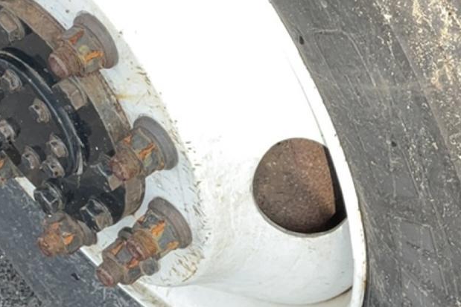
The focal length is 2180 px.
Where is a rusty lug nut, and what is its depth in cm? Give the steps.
Pixel: (143, 244)
Opposite edges: (100, 283), (180, 213)
Span in the image = sqrt((180 - 100)**2 + (283 - 213)**2) = 106 px
Physical span ~ 8.4 cm
Depth = focal length * physical span / span in the image = 2180 * 8.4 / 106 = 172.8 cm
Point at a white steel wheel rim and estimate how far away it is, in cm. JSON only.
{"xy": [168, 75], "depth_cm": 165.7}
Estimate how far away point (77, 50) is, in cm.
167.3
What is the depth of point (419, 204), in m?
1.510
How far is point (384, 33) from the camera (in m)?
1.452
